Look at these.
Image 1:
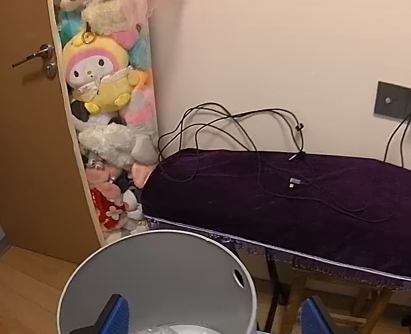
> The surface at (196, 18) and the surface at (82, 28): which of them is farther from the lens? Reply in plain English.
Of the pair the surface at (196, 18) and the surface at (82, 28), the one farther out is the surface at (196, 18).
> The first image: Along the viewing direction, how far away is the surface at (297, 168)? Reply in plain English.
The distance between the lens and the surface at (297, 168) is 76.4 cm.
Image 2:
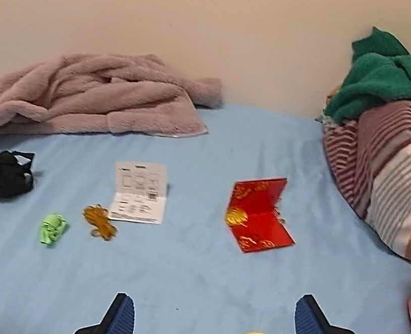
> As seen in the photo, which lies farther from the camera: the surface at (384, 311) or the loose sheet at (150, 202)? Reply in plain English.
Of the two, the surface at (384, 311) and the loose sheet at (150, 202), the farther is the loose sheet at (150, 202).
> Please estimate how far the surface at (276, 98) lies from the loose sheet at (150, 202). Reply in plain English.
Taking depth into account, the surface at (276, 98) and the loose sheet at (150, 202) are 53.3 cm apart.
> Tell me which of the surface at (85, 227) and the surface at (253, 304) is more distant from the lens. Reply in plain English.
Between the surface at (85, 227) and the surface at (253, 304), the one lying at greater depth is the surface at (85, 227).
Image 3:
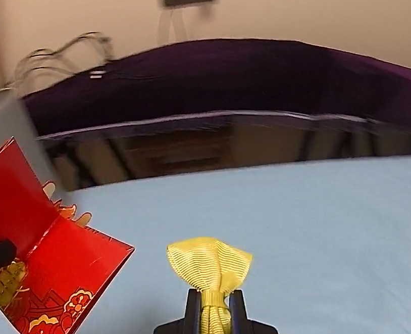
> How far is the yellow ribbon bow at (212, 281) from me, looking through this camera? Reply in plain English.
In camera coordinates, the yellow ribbon bow at (212, 281) has a depth of 10.8 cm.
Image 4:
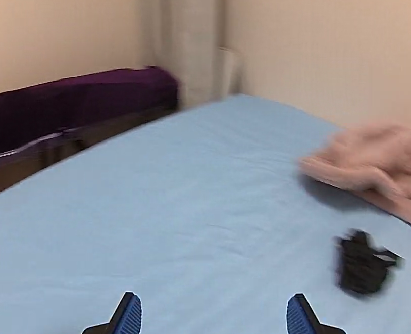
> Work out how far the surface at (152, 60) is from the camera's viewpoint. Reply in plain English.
The depth at the surface at (152, 60) is 133.2 cm.
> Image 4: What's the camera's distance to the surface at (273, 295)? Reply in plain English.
The surface at (273, 295) appears at a camera distance of 44.5 cm.
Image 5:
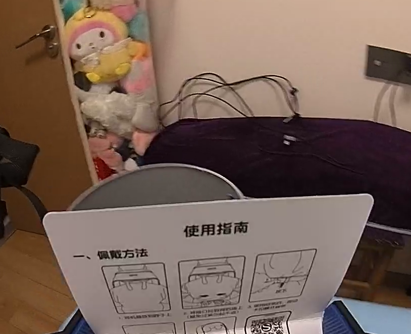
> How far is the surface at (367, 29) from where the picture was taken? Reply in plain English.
The surface at (367, 29) lies at roughly 68.6 cm from the camera.
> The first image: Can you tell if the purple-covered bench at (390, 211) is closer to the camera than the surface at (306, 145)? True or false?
true
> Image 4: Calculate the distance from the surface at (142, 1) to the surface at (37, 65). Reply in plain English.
The surface at (142, 1) and the surface at (37, 65) are 51.4 cm apart.
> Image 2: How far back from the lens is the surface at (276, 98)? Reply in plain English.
By my estimate, the surface at (276, 98) is 87.1 cm from the camera.
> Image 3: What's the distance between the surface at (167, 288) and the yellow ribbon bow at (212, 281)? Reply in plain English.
The distance from the surface at (167, 288) to the yellow ribbon bow at (212, 281) is 35.2 cm.
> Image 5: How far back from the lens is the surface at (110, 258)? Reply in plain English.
The surface at (110, 258) is at a depth of 8.1 cm.
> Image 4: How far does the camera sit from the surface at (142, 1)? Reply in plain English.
The surface at (142, 1) appears at a camera distance of 121.2 cm.
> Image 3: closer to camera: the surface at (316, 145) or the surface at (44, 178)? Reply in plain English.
Checking the surface at (316, 145) against the surface at (44, 178), the one with less depth is the surface at (44, 178).
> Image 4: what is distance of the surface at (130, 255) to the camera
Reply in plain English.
The photo places the surface at (130, 255) at a depth of 52.6 cm.
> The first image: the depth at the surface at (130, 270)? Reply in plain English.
The surface at (130, 270) is at a depth of 40.7 cm.
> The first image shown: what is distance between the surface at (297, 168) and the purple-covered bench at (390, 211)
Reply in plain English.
The segment joining the surface at (297, 168) and the purple-covered bench at (390, 211) has a length of 25.9 cm.
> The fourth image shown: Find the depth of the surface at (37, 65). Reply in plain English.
From the lens, the surface at (37, 65) is about 107.8 cm away.
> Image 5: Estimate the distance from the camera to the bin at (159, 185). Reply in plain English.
In camera coordinates, the bin at (159, 185) has a depth of 43.8 cm.
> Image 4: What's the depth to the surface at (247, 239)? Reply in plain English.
The camera is separated from the surface at (247, 239) by 54.5 cm.
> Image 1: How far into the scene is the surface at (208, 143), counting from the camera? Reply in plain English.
The surface at (208, 143) sits 95.5 cm from the camera.
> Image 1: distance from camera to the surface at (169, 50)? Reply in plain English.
Looking through the camera, the surface at (169, 50) is about 85.9 cm away.
